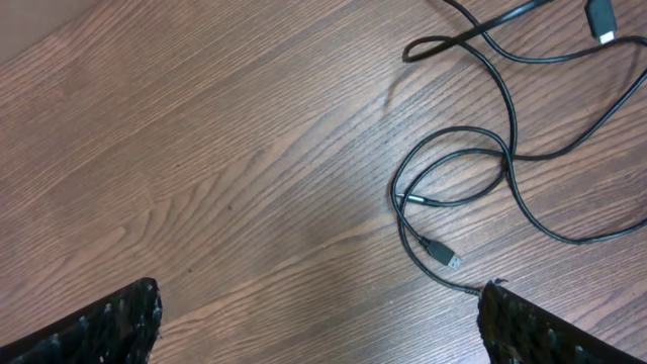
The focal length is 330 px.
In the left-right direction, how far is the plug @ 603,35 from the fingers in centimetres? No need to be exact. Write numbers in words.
Right twenty-seven centimetres

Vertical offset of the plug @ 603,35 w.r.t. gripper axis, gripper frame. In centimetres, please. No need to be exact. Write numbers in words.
Up six centimetres

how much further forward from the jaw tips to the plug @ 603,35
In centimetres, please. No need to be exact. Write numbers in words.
Twenty-seven centimetres

